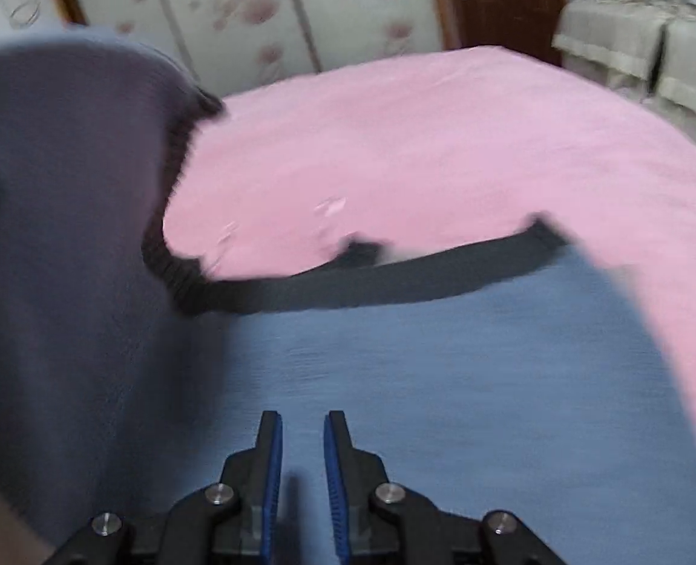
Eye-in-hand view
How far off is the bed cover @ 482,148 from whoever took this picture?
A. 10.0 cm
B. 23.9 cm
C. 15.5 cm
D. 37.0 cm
D. 37.0 cm
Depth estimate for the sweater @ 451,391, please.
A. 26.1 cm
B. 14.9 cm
B. 14.9 cm
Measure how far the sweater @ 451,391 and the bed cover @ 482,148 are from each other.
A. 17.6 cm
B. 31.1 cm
B. 31.1 cm
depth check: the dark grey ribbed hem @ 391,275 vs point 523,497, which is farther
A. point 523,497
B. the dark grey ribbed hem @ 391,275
B. the dark grey ribbed hem @ 391,275
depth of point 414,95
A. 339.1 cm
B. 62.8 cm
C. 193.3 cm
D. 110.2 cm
B. 62.8 cm
